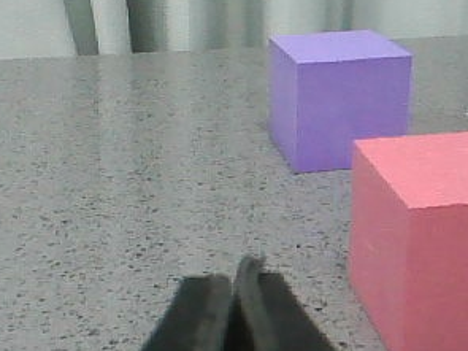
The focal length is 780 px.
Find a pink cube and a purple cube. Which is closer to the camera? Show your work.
Pink cube: at (465, 243), depth ≈ 23.9 cm
Purple cube: at (337, 97), depth ≈ 39.1 cm
Compare the depths: 23.9 < 39.1
Answer: pink cube
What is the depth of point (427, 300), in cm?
24.4
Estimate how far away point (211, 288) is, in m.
0.11
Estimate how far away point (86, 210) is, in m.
0.37
